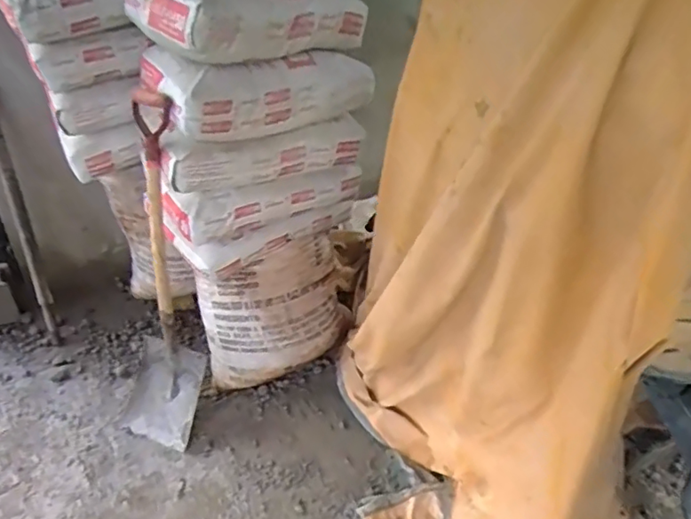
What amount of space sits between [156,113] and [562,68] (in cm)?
96.2

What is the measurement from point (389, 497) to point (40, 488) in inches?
39.33

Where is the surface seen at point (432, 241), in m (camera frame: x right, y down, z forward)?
(0.177, -0.037, 1.169)

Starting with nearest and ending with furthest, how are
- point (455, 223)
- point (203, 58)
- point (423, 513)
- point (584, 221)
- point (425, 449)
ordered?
point (584, 221)
point (455, 223)
point (203, 58)
point (423, 513)
point (425, 449)

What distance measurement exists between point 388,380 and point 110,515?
86.5 cm

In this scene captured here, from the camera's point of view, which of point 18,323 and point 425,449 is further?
point 18,323

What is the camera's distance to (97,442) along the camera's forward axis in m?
1.761

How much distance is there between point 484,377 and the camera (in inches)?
50.89

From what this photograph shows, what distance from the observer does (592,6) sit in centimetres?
77.7

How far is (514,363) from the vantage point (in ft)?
3.849

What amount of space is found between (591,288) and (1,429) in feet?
5.991

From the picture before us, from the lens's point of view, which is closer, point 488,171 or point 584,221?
point 584,221

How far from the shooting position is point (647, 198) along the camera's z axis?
798 millimetres

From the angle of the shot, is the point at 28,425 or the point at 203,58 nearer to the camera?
the point at 203,58

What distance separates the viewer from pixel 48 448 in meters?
1.749

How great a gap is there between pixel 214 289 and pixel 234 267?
0.097 metres

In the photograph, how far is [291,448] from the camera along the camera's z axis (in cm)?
182.2

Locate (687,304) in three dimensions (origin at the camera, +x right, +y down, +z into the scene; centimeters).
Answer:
(52.0, 6.8, 86.6)

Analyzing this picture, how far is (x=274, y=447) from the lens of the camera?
72.10 inches

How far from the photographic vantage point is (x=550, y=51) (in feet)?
2.719

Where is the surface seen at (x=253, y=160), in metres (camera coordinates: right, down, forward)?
(-0.243, -0.262, 1.510)

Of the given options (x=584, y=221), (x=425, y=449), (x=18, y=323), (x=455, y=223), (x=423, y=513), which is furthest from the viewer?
(x=18, y=323)

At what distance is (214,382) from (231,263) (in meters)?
0.482
